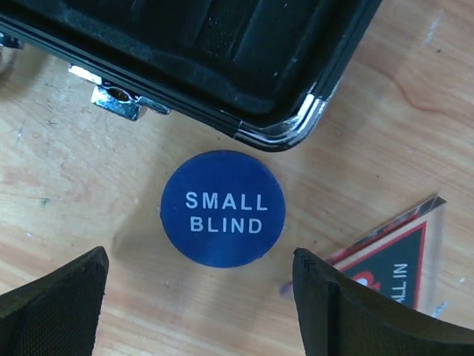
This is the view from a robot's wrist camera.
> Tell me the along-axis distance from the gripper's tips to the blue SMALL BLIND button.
Close to 12 millimeters.
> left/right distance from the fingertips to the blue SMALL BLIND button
Roughly 9 millimeters right.
